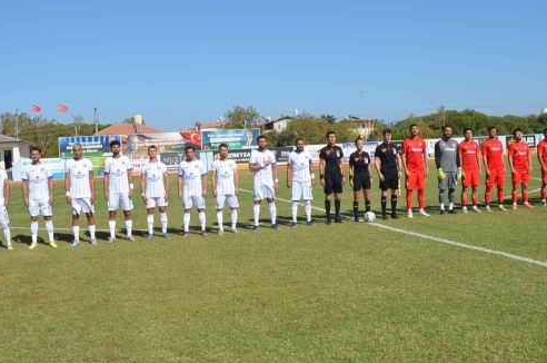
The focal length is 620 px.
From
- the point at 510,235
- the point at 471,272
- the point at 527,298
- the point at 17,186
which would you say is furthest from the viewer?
the point at 17,186

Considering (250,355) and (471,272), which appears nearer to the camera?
(250,355)

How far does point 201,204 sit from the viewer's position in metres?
13.6

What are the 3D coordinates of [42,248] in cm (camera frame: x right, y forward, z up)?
(-461, 1265, -135)

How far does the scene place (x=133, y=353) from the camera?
5.69 metres

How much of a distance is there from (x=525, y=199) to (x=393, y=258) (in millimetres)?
7635

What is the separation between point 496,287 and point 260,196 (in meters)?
7.59

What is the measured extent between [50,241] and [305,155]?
5741mm

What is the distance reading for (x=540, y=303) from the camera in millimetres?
6416

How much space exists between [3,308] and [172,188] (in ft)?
73.9

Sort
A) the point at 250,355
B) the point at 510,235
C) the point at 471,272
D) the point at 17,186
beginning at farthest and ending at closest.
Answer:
the point at 17,186 > the point at 510,235 > the point at 471,272 > the point at 250,355

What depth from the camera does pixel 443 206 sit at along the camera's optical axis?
15499mm

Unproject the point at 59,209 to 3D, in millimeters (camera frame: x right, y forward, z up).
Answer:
(-7392, 21829, -982)

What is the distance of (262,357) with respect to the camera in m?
5.30

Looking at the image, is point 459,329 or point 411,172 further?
point 411,172

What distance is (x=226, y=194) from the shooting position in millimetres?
13776

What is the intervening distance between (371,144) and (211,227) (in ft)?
121

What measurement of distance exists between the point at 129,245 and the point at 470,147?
8.56 m

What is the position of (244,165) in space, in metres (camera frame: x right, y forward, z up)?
(-2.37, 50.69, 1.31)

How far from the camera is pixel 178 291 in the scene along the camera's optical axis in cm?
808

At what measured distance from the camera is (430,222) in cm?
1351

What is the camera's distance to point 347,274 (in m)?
8.43

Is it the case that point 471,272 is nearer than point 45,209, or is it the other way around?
point 471,272
